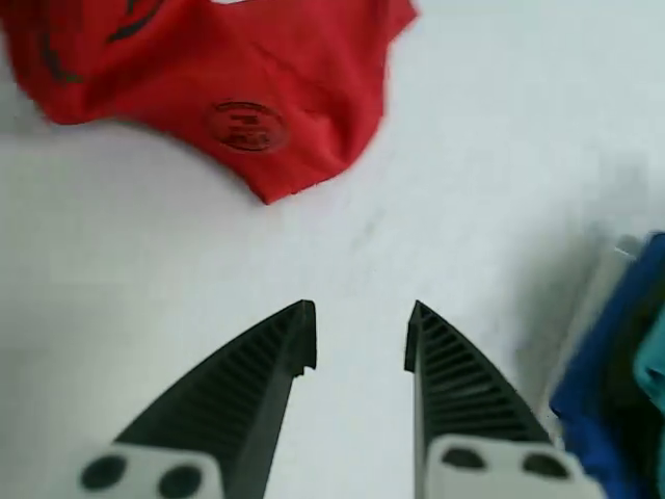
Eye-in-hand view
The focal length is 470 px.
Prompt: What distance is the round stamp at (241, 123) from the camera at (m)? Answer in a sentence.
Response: Looking through the camera, the round stamp at (241, 123) is about 0.203 metres away.

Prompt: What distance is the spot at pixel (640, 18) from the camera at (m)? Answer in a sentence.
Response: Looking through the camera, the spot at pixel (640, 18) is about 0.292 metres away.

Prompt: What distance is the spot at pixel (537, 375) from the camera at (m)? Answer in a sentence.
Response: Looking through the camera, the spot at pixel (537, 375) is about 0.240 metres away.

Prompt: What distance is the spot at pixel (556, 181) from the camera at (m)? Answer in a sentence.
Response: Looking through the camera, the spot at pixel (556, 181) is about 0.258 metres away.

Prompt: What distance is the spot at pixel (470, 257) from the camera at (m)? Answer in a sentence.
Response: Looking through the camera, the spot at pixel (470, 257) is about 0.240 metres away.

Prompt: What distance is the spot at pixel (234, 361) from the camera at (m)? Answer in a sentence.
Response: Looking through the camera, the spot at pixel (234, 361) is about 0.105 metres away.

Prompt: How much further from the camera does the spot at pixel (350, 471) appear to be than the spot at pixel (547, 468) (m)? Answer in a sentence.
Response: Seen from the camera, the spot at pixel (350, 471) lies further off than the spot at pixel (547, 468) by about 0.138 metres.

